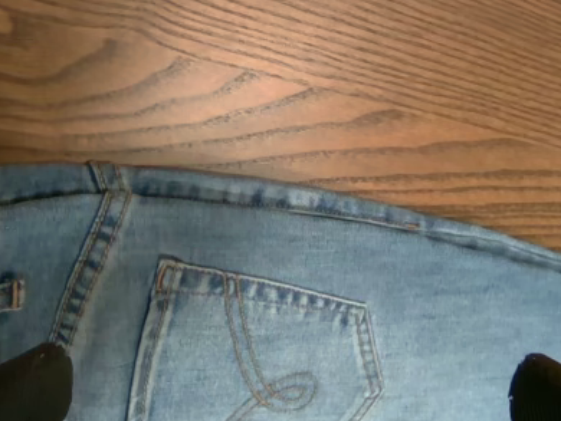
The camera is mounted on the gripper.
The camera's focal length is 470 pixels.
Distance from the fingertips to the denim at (291,324): 161 millimetres.
Relative to the end effector, the pocket at (259,381) falls on the left.
On the wrist cam picture, the pocket at (259,381) is away from where the fingers aim, vertically, by 123 millimetres down.
The pocket at (259,381) appears at a camera distance of 250 millimetres.
